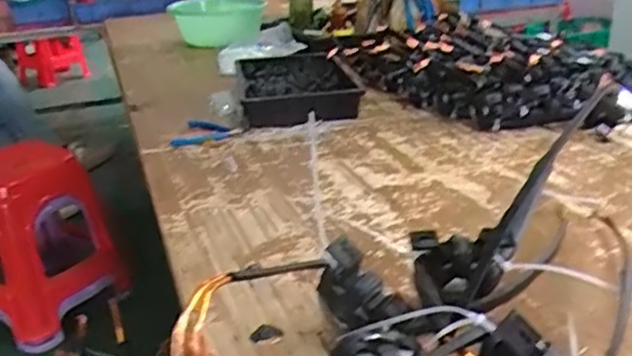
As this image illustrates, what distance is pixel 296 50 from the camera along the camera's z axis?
1.63 metres

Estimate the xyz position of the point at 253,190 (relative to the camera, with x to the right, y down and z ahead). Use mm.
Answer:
(-96, 20, 938)

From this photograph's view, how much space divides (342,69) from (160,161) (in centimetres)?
52.6

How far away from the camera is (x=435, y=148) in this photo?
1057 mm

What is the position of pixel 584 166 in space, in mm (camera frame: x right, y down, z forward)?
(414, -17, 945)

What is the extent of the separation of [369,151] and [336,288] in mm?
513

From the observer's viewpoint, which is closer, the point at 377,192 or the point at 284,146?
the point at 377,192

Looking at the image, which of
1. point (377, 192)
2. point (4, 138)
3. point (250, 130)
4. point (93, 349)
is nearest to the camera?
point (377, 192)

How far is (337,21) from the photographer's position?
1.77 metres

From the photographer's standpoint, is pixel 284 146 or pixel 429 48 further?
pixel 429 48

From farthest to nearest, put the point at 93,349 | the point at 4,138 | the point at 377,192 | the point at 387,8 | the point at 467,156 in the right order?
the point at 4,138
the point at 387,8
the point at 93,349
the point at 467,156
the point at 377,192

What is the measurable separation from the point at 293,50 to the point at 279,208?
0.86 metres

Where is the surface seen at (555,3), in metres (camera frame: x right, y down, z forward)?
(0.937, -0.681, 2.397)

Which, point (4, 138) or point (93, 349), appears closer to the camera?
point (93, 349)

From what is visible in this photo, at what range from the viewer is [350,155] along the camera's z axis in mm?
1040

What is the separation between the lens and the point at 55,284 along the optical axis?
1701mm

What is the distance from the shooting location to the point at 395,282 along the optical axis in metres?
0.68

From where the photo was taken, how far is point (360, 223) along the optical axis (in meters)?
0.82

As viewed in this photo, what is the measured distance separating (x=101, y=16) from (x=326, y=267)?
245.9cm

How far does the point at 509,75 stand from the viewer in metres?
1.11

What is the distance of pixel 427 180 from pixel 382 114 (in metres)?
0.35

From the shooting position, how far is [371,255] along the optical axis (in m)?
0.74

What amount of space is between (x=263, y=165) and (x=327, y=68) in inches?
17.68
